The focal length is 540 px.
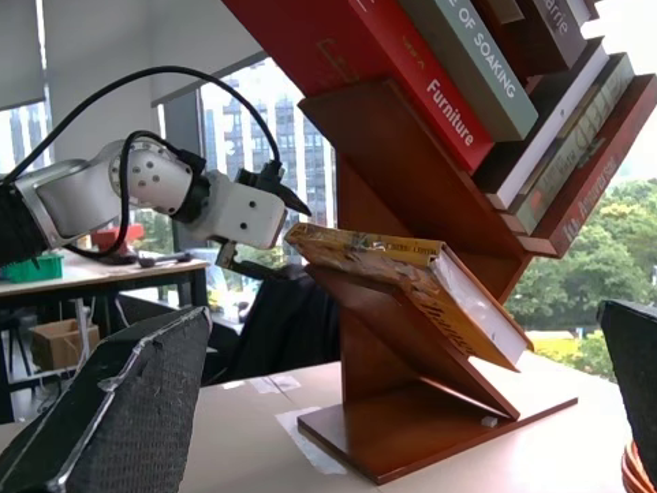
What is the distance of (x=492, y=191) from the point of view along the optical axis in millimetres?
435

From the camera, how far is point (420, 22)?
39.7 cm

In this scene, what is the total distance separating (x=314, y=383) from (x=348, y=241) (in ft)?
1.147

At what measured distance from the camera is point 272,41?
0.471m

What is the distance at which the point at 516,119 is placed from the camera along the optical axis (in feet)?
1.367

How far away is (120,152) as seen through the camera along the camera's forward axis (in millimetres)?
428

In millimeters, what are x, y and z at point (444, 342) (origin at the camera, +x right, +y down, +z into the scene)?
(104, 86, 477)

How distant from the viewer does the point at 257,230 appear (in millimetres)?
446

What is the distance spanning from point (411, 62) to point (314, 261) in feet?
0.586

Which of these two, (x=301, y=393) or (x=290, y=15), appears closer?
(x=290, y=15)

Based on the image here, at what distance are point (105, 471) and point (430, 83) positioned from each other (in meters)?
0.391

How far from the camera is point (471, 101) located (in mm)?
421

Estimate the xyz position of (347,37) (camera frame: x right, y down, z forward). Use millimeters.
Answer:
(15, -157, 407)

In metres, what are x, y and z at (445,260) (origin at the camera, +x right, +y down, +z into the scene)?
(0.077, 0.009, 0.348)

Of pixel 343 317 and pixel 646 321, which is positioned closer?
pixel 646 321

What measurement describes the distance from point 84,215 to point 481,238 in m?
0.342

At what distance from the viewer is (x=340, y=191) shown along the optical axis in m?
0.532

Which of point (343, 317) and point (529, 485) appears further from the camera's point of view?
point (343, 317)

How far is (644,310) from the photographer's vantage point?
0.087m

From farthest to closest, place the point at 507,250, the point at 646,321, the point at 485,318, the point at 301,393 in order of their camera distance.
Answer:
the point at 301,393 > the point at 507,250 > the point at 485,318 > the point at 646,321

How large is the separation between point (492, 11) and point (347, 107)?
0.451 feet

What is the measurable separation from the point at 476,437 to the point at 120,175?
402mm

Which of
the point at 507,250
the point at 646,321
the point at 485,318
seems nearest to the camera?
the point at 646,321
